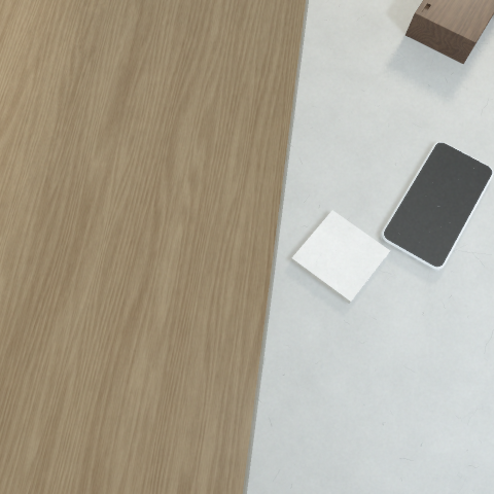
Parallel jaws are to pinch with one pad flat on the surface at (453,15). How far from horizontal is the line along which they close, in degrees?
90
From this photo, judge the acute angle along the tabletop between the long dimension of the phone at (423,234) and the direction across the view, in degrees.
59
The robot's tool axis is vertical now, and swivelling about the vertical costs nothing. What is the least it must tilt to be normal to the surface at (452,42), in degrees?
90
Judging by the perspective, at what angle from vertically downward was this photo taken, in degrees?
26
